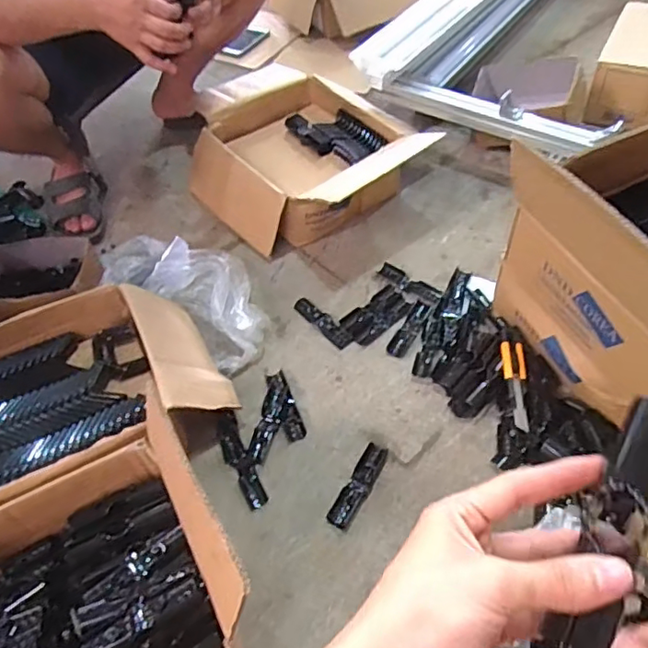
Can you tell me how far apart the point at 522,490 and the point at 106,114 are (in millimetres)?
1409

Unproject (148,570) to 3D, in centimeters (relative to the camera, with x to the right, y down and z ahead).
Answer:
(-20.4, 28.6, 67.6)

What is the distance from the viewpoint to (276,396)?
0.923 metres

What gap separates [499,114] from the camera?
3.721 feet

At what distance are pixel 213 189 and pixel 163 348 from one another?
46.8 cm

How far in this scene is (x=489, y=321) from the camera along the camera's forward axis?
1010 millimetres

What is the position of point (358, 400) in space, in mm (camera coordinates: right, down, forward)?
(55, 123, 932)

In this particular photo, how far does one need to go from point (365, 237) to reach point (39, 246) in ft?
2.112

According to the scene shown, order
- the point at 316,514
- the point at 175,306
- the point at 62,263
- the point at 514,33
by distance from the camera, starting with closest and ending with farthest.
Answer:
the point at 316,514
the point at 175,306
the point at 62,263
the point at 514,33

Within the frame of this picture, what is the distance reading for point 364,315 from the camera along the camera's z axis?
103.5 cm

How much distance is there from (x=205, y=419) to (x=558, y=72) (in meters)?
0.945

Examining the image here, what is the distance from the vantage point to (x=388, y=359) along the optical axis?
97.6cm

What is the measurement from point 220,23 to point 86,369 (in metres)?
0.772

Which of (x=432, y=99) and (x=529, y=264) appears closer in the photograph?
(x=529, y=264)

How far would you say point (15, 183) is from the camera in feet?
4.372

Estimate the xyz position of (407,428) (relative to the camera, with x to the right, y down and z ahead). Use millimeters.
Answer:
(129, 162, 902)

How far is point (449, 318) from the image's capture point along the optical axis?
3.309 ft

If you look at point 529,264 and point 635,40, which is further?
point 635,40

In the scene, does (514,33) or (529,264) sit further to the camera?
(514,33)

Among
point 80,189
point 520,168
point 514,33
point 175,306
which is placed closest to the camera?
point 520,168

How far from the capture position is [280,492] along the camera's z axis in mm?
846

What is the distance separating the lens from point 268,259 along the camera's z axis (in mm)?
1139

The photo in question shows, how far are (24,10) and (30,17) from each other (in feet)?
0.044
